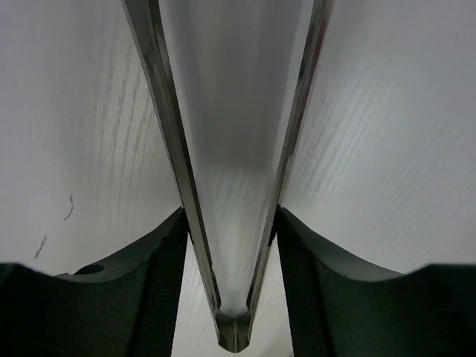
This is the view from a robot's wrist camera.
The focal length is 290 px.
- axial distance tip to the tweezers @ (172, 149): 1.6 centimetres
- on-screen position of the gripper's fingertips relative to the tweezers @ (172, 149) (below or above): below
